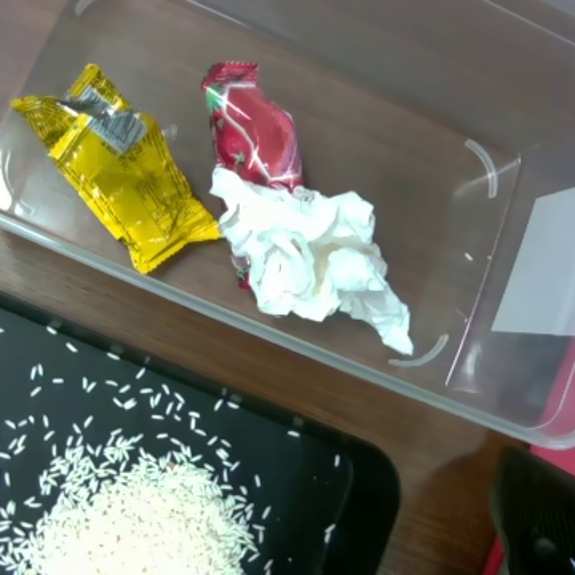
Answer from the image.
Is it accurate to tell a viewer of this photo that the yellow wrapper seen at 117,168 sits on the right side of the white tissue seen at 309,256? No.
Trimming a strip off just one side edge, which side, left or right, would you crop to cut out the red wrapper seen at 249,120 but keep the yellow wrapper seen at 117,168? Right.
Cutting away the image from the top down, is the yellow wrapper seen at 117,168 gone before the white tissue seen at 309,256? Yes.
